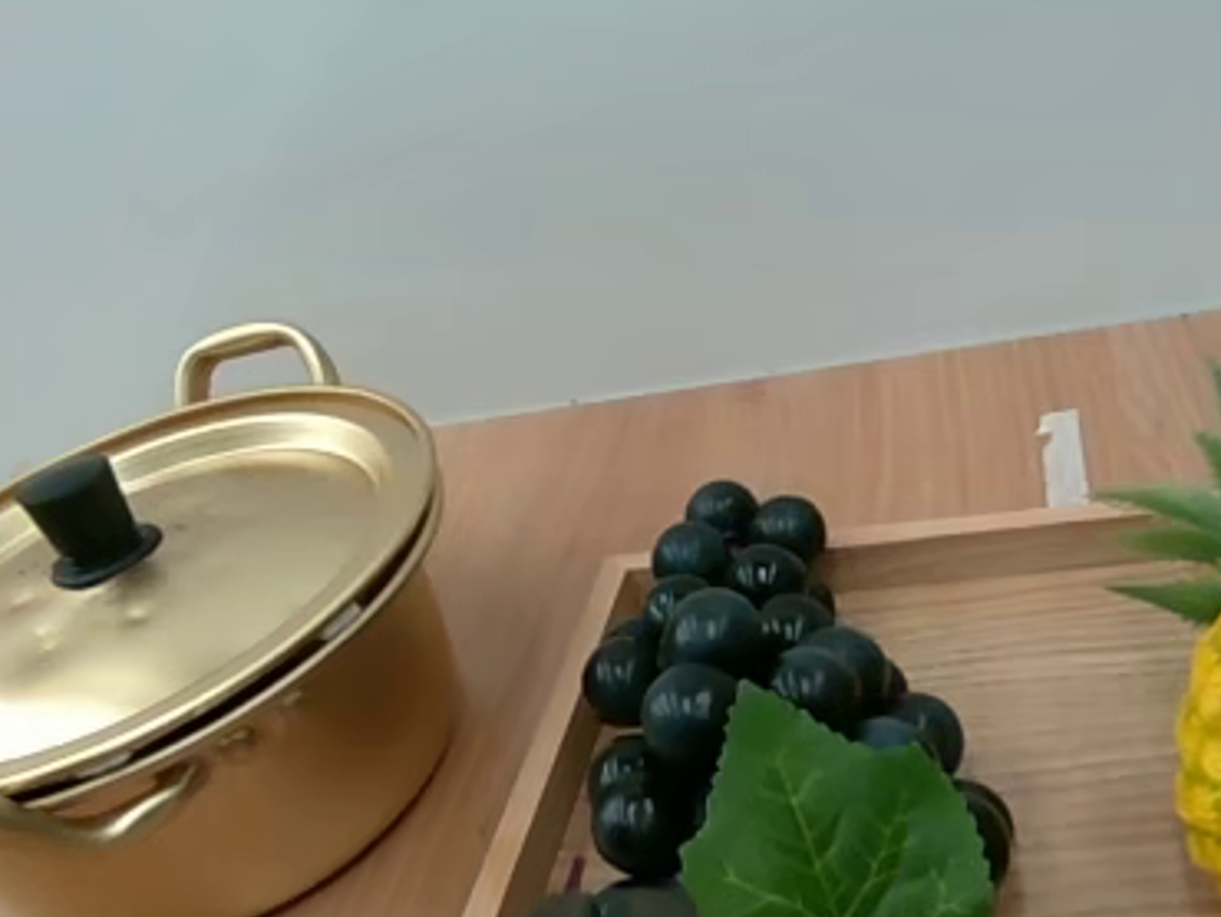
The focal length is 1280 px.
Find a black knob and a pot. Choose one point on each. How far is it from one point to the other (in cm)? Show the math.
Black knob: pixel (77, 506), depth ≈ 30.5 cm
Pot: pixel (150, 684), depth ≈ 27.7 cm
Offset across the image ≈ 5.1 cm
Depth offset = 30.5 - 27.7 = 2.8 cm
Total distance = √(offset across the image² + depth offset²) = √(5.1² + 2.8²) = 5.8 cm
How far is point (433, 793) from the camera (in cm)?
34.1
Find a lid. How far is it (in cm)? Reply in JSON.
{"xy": [77, 618], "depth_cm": 30.2}
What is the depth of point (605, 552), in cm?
41.9
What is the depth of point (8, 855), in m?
0.275
